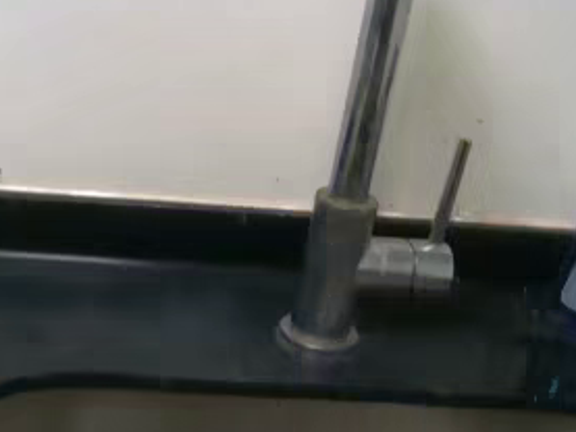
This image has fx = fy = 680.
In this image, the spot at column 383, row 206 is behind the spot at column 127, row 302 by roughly 92 mm.
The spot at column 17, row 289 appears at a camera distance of 425 mm.
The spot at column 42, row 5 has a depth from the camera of 422 mm.
